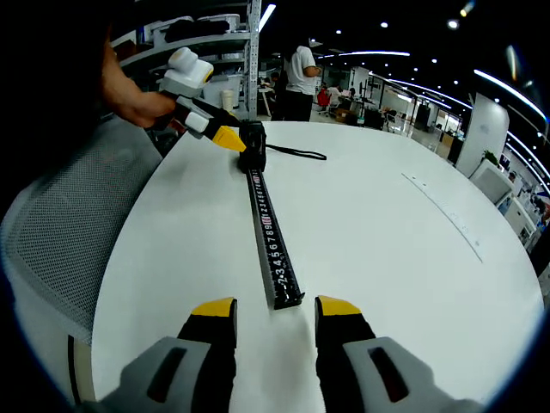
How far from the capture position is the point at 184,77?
182 mm

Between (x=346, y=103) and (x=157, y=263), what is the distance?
17.714ft

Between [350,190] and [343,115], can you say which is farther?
[343,115]

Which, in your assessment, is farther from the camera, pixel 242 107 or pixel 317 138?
pixel 242 107

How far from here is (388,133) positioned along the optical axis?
2.408 feet

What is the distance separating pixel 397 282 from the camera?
0.160 metres

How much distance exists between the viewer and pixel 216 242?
0.644ft

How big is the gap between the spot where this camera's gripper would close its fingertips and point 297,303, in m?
0.027

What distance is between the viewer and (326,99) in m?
4.205

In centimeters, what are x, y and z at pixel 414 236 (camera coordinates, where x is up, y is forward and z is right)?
(-3.6, 21.5, 20.4)

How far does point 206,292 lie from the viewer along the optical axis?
0.491ft

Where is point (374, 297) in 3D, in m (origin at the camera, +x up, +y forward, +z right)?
(-0.085, 0.150, 0.096)

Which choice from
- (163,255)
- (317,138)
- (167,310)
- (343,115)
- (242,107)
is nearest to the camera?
(167,310)

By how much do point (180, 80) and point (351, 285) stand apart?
339 millimetres

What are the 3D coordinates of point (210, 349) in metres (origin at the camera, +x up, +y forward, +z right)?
(-0.055, 0.054, -0.027)

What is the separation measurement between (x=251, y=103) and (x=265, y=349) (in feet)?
3.841

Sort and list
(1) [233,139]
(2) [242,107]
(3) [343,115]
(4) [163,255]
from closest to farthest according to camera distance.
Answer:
(4) [163,255]
(1) [233,139]
(2) [242,107]
(3) [343,115]

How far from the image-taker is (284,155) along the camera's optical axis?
386mm

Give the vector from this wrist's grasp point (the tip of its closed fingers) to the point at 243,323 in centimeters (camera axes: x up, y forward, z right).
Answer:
(-3.1, 0.5, -3.3)

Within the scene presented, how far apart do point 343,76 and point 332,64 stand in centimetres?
56.9

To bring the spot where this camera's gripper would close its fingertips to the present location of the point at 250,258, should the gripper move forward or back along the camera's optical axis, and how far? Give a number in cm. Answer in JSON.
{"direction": "forward", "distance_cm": 5.8}

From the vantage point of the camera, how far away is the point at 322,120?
384.3 cm

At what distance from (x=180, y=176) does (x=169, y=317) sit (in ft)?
0.846

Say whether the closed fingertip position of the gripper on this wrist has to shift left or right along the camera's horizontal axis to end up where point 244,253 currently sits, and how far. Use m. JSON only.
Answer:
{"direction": "left", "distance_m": 0.040}

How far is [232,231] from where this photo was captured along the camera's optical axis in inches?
8.28

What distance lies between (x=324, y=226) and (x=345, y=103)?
526.1 cm
